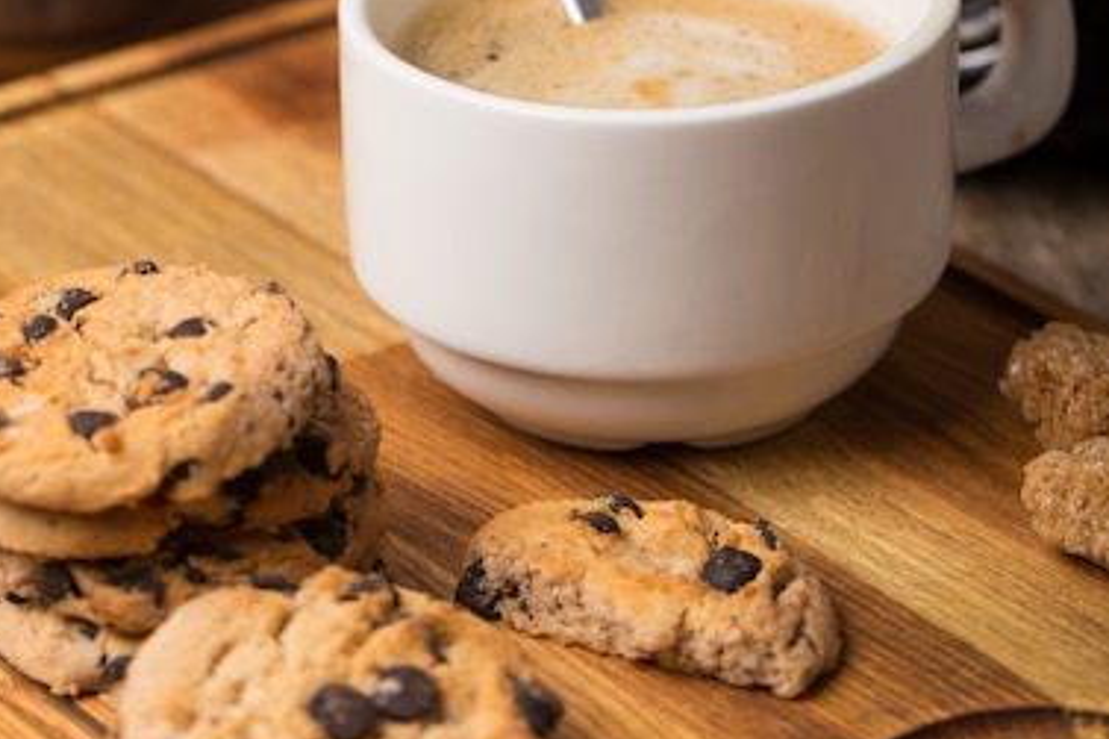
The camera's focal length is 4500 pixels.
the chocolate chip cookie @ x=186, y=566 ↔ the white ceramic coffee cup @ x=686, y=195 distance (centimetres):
8.9
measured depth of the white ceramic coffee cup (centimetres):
63.6
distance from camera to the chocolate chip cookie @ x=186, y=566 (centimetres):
60.6
